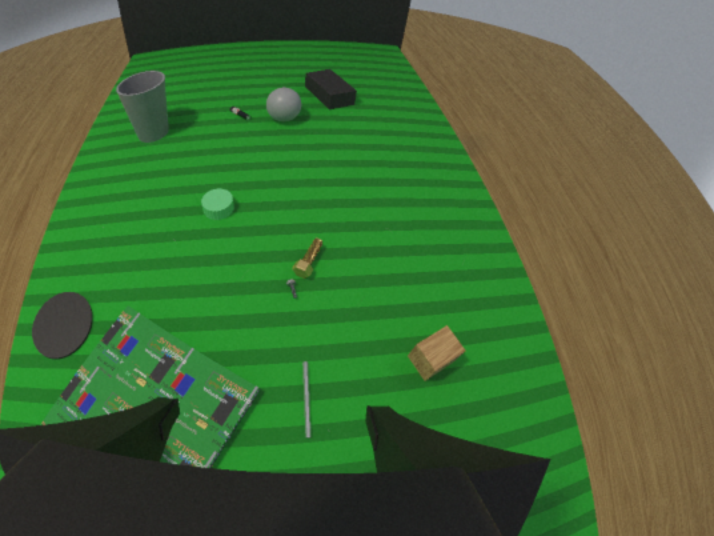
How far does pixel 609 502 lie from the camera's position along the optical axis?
44.96 inches

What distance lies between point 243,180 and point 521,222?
1797 mm

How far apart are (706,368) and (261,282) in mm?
2736

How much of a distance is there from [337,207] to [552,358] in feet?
1.09

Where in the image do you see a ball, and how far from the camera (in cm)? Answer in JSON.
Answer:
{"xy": [284, 104], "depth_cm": 53.3}

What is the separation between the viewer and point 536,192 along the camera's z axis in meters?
2.11

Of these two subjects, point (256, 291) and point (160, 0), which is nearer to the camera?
point (256, 291)

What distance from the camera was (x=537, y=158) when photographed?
7.708ft

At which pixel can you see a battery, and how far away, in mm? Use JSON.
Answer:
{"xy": [240, 114], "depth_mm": 563}

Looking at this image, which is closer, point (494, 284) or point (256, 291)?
point (256, 291)

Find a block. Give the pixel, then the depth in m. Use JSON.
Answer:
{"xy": [436, 352], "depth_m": 0.354}

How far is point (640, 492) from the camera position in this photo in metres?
1.17

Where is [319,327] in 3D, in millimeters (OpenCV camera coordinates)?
(-39, 61, 385)

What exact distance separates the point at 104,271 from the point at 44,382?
0.496ft

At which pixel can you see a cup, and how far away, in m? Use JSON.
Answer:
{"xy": [145, 104], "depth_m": 0.449}

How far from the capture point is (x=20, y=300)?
1.19 metres

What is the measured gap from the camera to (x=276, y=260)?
423 millimetres

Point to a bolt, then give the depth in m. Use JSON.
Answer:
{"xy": [309, 258], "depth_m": 0.415}

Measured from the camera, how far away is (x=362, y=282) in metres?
0.42

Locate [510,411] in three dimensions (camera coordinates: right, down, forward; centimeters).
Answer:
(17.0, 15.1, 36.5)

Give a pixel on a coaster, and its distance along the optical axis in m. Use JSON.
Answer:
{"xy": [61, 326], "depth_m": 0.323}

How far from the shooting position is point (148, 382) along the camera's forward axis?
1.006ft

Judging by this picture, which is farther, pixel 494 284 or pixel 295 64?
pixel 295 64
